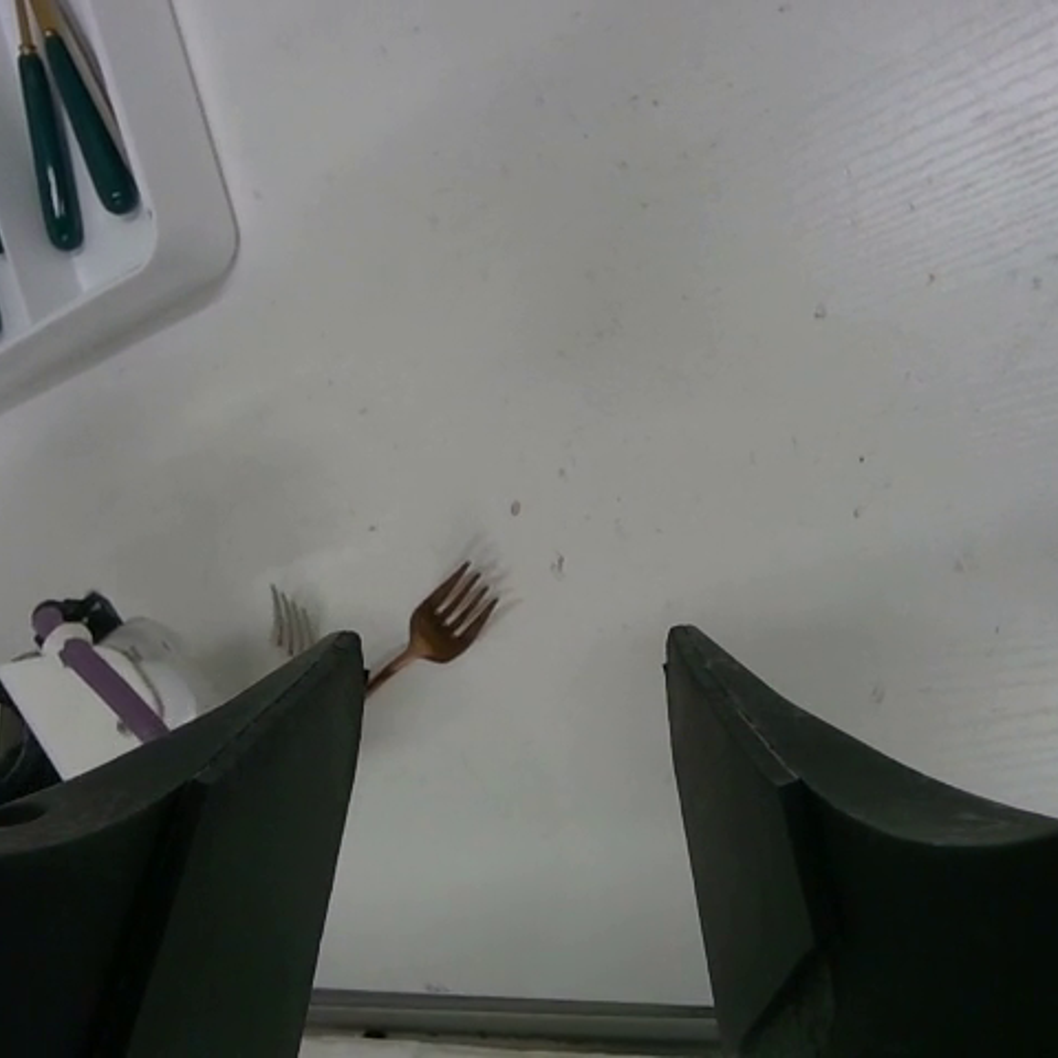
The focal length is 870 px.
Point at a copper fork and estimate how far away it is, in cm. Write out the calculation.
Pixel: (448, 618)
Edges: (411, 619), (451, 660)
Size in the image = √((451 − 411)² + (660 − 619)²) = 57 px
True size ≈ 2.4 cm
Depth = focal length × true size ÷ size in the image = 870 × 2.4 ÷ 57 = 36.6 cm
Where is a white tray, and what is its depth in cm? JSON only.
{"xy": [166, 126], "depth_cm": 34.7}
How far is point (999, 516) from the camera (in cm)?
25.7
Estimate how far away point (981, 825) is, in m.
0.064
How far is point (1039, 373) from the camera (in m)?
0.246
